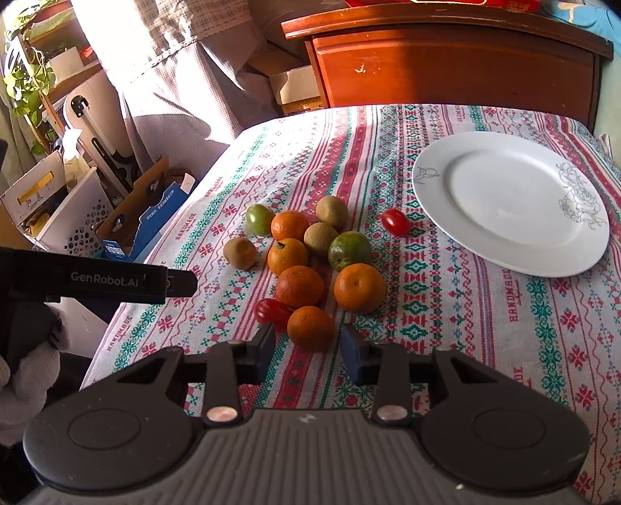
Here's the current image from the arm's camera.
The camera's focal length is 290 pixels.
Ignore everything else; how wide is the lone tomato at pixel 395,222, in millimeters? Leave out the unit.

26

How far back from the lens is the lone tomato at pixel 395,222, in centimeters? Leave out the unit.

21.9

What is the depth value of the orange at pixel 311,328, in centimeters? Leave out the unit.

15.2

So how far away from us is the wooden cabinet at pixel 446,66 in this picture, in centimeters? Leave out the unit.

29.4

